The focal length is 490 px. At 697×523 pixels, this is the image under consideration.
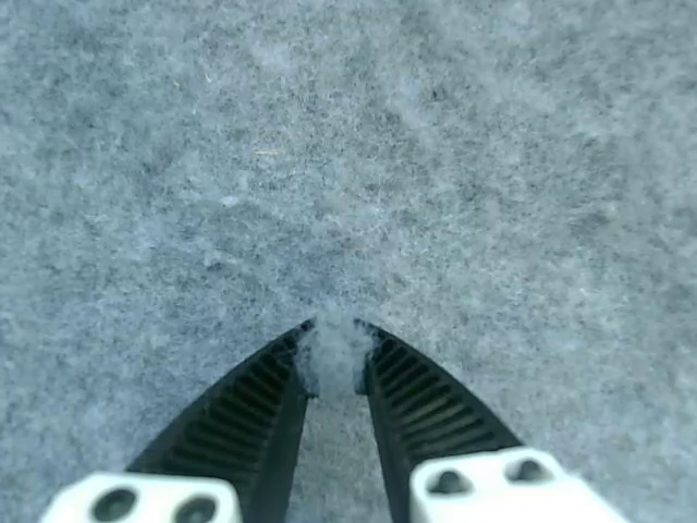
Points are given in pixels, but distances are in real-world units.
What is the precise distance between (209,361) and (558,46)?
12.5 centimetres

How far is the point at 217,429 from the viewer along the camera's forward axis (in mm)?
89

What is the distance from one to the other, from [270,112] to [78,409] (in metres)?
0.10

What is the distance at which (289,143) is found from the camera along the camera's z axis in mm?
134

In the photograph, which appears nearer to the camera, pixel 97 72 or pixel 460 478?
pixel 460 478

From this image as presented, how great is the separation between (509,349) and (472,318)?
12 mm

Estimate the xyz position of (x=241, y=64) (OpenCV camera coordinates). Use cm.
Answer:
(-2.9, -5.4, 13.5)

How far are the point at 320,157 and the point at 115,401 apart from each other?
0.09 m

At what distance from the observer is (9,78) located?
14.0cm

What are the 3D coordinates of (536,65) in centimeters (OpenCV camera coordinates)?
(4.9, -5.1, 13.0)

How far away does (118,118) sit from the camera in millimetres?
137

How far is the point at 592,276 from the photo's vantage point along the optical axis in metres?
0.13

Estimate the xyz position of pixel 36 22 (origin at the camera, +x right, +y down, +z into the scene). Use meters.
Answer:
(-0.089, -0.068, 0.140)

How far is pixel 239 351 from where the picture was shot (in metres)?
0.13

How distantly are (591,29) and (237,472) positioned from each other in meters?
0.13

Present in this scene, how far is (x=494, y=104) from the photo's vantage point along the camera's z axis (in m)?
0.13

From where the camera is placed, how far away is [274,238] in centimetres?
13.3

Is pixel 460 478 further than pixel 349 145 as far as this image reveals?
No

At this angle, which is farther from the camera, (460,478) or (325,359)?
(325,359)

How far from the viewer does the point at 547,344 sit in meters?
0.13

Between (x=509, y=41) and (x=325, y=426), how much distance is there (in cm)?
11.3
